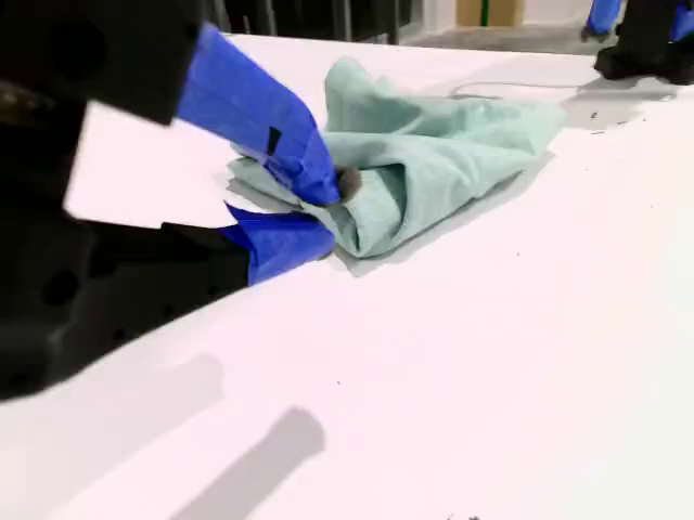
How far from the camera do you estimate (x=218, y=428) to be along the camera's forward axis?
109 mm

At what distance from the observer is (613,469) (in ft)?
0.30

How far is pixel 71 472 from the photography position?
0.342 ft

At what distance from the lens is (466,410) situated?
104 millimetres

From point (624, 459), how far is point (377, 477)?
0.05 m

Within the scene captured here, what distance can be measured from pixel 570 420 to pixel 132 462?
106 mm

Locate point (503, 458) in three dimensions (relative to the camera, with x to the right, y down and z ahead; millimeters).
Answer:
(34, 43, 95)

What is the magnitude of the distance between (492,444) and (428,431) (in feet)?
0.05

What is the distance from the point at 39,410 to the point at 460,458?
11.4 cm

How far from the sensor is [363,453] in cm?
9.9

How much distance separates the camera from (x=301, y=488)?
3.75 inches

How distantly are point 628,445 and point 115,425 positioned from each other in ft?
0.41

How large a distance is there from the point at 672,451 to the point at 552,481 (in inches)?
1.10

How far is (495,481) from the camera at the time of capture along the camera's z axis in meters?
0.09

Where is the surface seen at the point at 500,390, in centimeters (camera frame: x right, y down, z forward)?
(3.8, 3.1, 10.7)

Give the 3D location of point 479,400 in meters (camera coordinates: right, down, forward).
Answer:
(0.032, 0.033, 0.105)

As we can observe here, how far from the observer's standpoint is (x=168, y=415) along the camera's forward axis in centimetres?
11.3

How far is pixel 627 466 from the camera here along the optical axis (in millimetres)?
91
